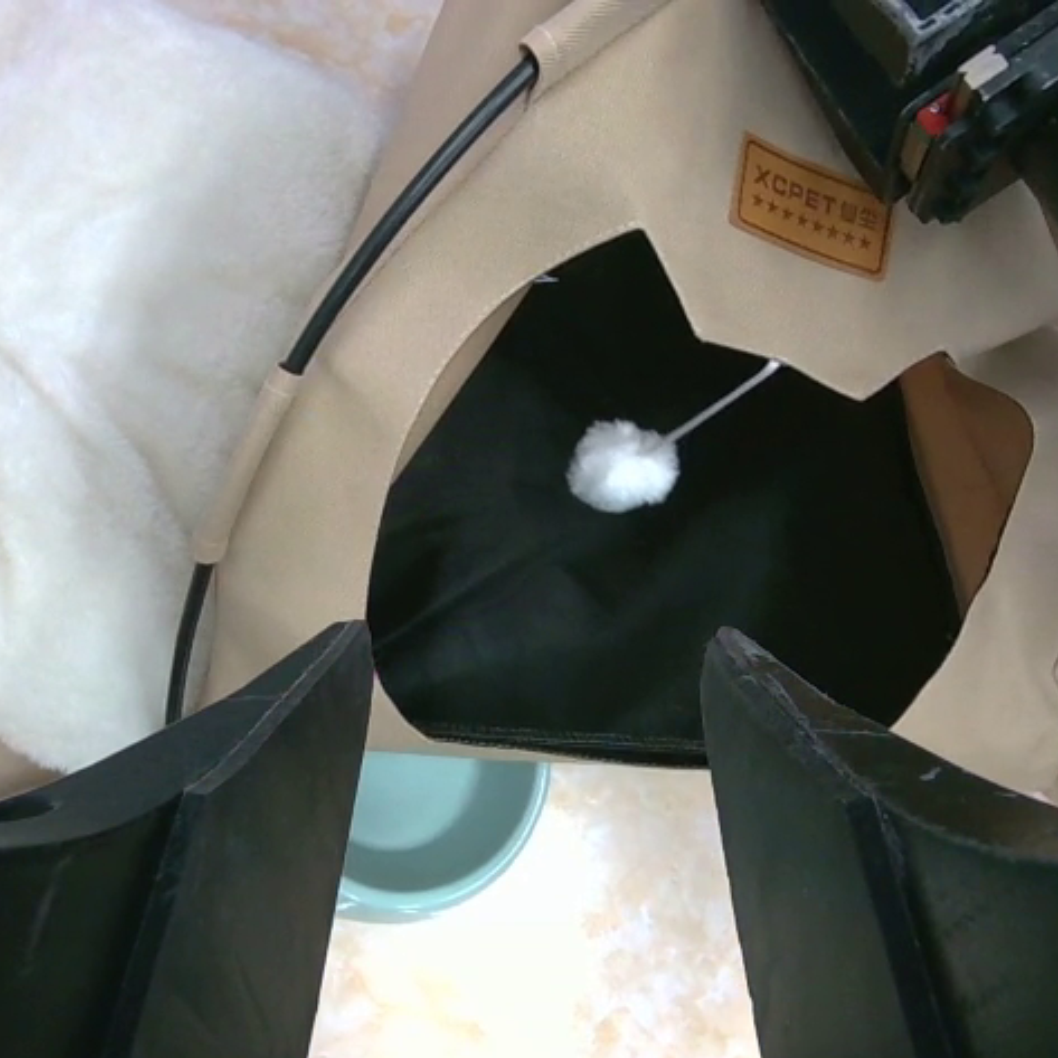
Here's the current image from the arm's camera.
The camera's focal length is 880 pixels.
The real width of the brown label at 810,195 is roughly 2.9 cm.
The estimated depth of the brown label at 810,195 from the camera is 28.1 cm.
